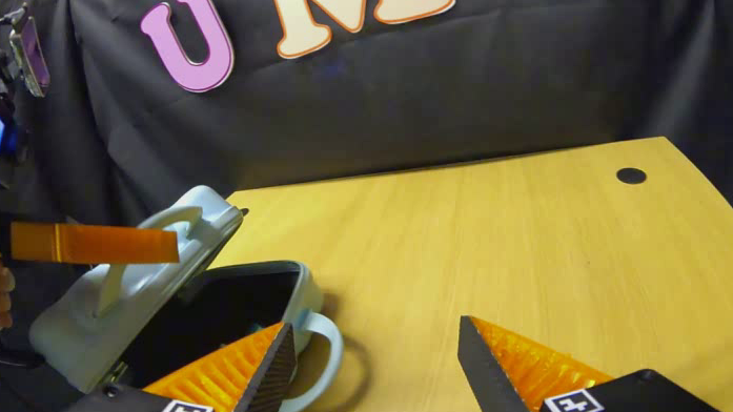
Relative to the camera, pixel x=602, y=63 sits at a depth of 49.8 cm.
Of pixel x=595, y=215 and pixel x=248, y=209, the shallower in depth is pixel x=595, y=215.
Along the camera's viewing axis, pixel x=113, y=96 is 75.8 cm out.
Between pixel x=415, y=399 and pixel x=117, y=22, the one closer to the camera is pixel x=415, y=399.
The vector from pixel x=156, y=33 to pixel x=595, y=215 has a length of 103.9 cm.
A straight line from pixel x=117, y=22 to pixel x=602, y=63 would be 122.3 cm long.
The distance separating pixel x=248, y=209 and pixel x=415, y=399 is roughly 63.6 cm.
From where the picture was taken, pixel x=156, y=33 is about 61.8 cm away.
